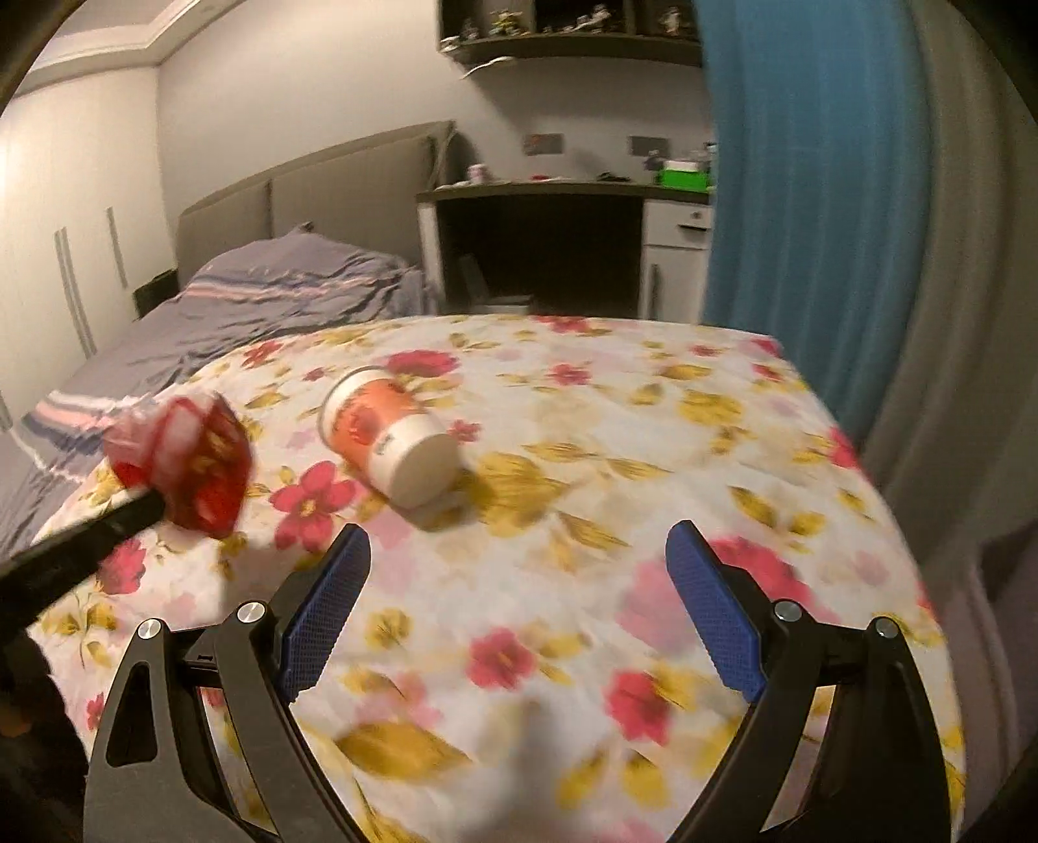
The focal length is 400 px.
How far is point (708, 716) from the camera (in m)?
0.123
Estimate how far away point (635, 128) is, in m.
1.284
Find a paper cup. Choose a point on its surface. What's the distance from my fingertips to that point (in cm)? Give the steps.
Where the fingertips would meet: pixel (519, 534), depth: about 12.9 cm
Paper cup: pixel (401, 449), depth: about 20.9 cm
Ahead = object depth - fingertip depth = 20.9 - 12.9 = 8.0 cm
Right of the fingertips: about -6.2 cm
Down from the fingertips: about -2.3 cm
Distance = sqrt(ahead^2 + right^2 + down^2) = sqrt(8.0^2 + (-6.2)^2 + (-2.3)^2) = 10.4 cm
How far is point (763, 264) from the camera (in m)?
0.698
